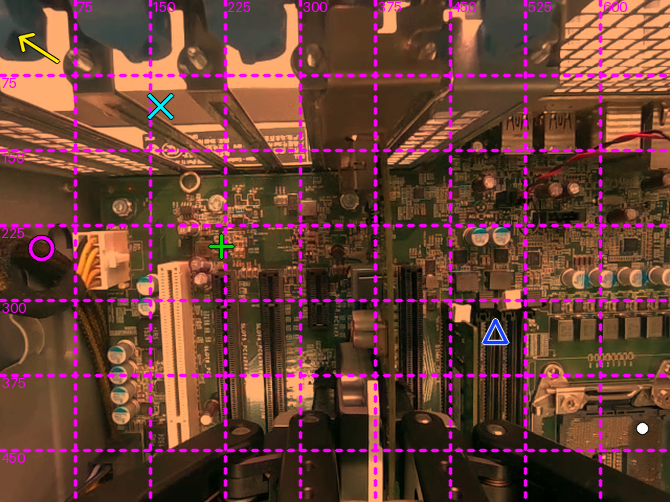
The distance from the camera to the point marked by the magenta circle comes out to 14.4 cm.
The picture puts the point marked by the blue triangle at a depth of 18.4 cm.
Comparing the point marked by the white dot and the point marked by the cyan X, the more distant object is the point marked by the white dot.
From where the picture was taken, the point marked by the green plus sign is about 18.2 cm away.
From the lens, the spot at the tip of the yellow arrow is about 6.4 cm away.
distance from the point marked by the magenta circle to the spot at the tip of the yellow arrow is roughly 10.1 cm
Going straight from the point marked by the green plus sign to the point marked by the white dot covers 21.3 cm.
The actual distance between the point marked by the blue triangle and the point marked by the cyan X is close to 16.0 cm.
